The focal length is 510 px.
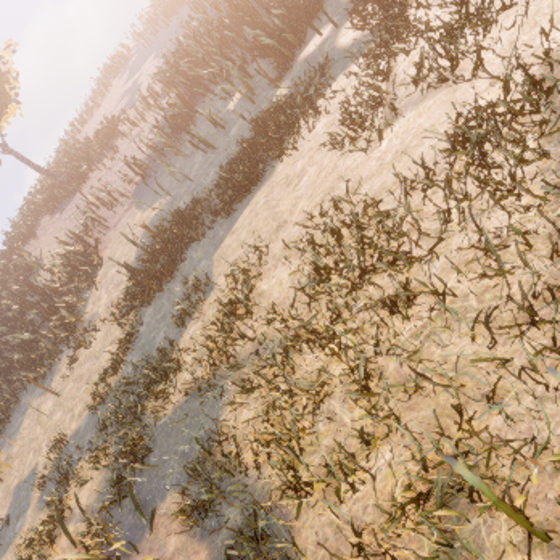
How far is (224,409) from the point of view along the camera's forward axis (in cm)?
693

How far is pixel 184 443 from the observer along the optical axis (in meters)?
7.26

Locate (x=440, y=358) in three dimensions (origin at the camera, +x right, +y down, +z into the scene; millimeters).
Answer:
(1346, 690, 4561)

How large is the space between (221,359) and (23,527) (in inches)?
286

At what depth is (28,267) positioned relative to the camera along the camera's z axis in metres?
26.7

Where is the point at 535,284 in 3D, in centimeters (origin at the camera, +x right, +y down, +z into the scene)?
(190, 6, 417)

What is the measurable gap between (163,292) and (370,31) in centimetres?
657

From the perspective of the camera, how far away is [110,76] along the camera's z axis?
143 feet

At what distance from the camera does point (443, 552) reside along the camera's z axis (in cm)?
318

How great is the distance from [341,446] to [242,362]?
3.13m

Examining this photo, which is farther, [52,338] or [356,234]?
[52,338]

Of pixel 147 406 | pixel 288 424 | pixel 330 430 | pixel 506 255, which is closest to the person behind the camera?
pixel 506 255

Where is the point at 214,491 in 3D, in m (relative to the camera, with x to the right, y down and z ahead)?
(-0.74, 2.37, 5.51)

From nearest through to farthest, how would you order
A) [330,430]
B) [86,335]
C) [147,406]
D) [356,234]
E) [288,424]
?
1. [330,430]
2. [288,424]
3. [356,234]
4. [147,406]
5. [86,335]

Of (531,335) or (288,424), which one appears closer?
(531,335)

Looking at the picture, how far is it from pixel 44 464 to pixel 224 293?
6.15 metres

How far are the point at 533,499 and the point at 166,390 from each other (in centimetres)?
661

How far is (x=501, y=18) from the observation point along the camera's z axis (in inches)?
276

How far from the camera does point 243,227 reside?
10.1 metres

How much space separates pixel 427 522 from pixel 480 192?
10.0 feet

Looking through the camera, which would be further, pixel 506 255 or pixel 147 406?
pixel 147 406

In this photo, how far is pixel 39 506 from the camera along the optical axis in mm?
10565

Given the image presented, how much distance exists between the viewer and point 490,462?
3.64 metres
